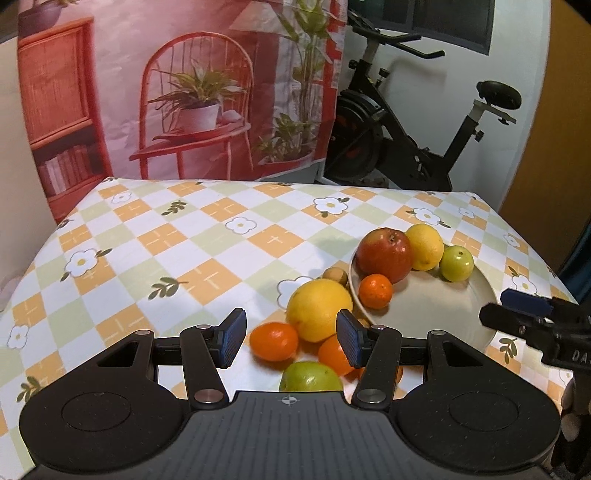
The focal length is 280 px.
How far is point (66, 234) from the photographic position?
0.334m

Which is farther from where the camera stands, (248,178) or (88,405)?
(248,178)

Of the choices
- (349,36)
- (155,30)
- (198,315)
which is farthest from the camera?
(349,36)

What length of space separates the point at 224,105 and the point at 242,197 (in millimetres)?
547

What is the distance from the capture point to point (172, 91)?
2.124ft

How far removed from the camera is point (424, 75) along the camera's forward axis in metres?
1.106

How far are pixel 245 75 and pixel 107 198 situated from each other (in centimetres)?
64.1

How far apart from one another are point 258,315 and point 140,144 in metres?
0.677

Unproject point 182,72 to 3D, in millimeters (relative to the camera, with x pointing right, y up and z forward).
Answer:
(-308, 513, 634)

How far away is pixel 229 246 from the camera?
0.347 meters

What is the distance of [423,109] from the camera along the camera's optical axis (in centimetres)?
120.6

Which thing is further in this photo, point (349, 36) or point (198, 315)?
point (349, 36)

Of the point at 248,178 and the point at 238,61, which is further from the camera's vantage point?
the point at 248,178

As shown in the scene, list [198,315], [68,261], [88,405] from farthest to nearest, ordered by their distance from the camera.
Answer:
1. [68,261]
2. [198,315]
3. [88,405]

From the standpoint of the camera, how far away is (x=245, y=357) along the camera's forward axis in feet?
0.761

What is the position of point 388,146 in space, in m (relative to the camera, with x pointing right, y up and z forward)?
(0.476, 0.498, 1.213)

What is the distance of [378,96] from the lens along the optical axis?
1.111 metres

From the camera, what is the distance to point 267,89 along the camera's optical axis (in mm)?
892

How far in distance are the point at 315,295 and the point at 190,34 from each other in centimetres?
79.6

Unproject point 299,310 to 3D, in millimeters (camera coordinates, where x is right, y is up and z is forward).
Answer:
(8, -51, 226)

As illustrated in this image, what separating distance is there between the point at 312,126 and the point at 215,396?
1.253 metres

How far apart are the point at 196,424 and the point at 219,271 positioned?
0.268 m

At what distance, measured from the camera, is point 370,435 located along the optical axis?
48 mm
